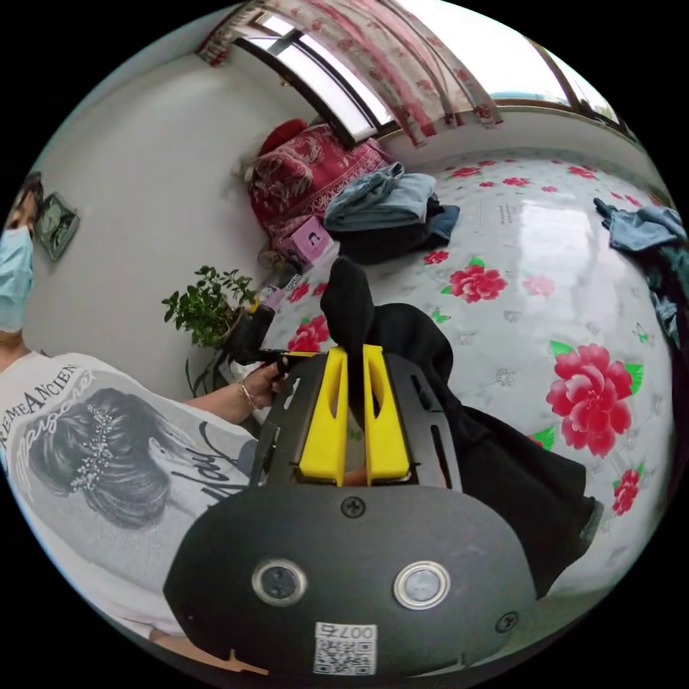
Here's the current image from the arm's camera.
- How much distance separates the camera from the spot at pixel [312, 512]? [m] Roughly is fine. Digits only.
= 0.04
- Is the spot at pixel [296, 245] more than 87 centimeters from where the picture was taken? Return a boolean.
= true
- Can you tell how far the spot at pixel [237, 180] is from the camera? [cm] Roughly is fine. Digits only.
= 118
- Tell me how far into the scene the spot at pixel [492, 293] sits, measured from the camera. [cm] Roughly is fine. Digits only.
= 47
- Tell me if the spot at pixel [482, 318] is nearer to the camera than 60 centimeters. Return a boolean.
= true
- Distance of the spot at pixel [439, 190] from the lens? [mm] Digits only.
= 970
